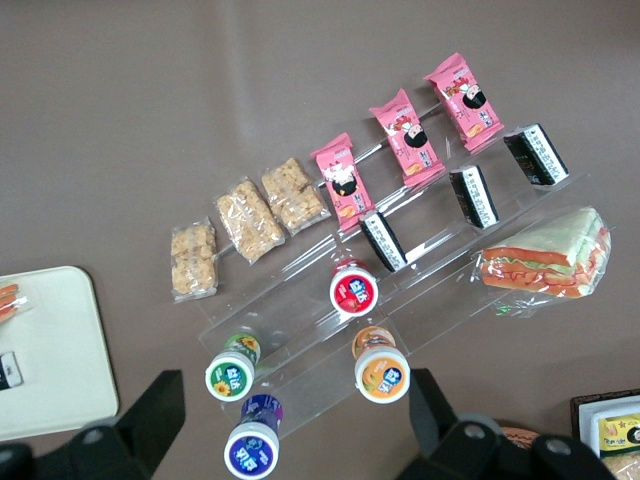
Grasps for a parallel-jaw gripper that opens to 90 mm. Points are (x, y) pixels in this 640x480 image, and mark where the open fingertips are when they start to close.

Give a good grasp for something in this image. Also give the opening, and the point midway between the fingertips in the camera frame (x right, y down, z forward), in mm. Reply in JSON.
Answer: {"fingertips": [[383, 165], [428, 126]], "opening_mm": 84, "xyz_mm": [116, -135, 551]}

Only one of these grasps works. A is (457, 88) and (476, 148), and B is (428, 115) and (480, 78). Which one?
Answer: B

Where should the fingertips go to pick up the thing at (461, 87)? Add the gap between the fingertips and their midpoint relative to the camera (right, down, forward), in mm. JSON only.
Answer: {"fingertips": [[435, 124], [485, 91]], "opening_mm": 84, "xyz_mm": [194, -190, 547]}

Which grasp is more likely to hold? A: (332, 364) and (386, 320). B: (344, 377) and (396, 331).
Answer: B

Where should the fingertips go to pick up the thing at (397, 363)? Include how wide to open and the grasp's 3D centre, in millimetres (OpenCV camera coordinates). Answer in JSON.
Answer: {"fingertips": [[344, 372], [410, 354]], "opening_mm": 74, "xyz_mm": [56, 133, 414]}

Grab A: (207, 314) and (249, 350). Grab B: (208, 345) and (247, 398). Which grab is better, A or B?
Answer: B

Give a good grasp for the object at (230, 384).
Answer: [[208, 353], [261, 382]]

